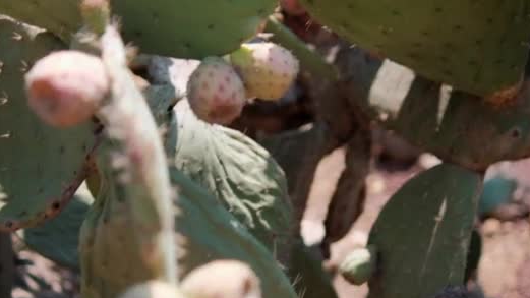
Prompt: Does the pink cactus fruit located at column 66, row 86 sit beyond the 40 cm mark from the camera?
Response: Yep

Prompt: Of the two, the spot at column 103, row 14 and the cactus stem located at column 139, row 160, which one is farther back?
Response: The spot at column 103, row 14

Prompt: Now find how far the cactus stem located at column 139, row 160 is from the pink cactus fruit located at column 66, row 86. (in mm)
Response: About 74 mm

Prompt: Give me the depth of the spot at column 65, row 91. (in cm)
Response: About 100.3 cm

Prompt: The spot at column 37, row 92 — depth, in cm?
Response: About 101.9 cm

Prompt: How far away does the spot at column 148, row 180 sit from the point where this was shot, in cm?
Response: About 102.1 cm

